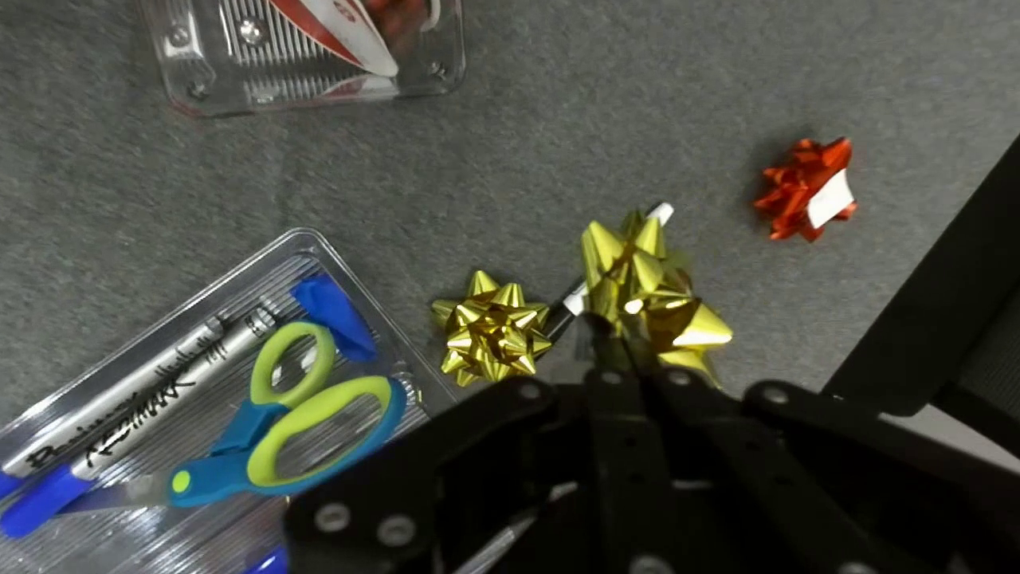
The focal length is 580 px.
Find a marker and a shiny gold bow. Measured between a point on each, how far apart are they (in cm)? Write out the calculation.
Marker: pixel (72, 477), depth ~ 28.8 cm
Shiny gold bow: pixel (497, 341), depth ~ 32.2 cm
Gap in the image plane ~ 21.8 cm
Depth gap = 32.2 - 28.8 = 3.4 cm
Total distance = sqrt(gap in the image plane**2 + depth gap**2) = sqrt(21.8**2 + 3.4**2) = 22.1 cm
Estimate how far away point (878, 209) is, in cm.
40.3
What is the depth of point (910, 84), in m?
0.367
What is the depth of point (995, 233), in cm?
84.4
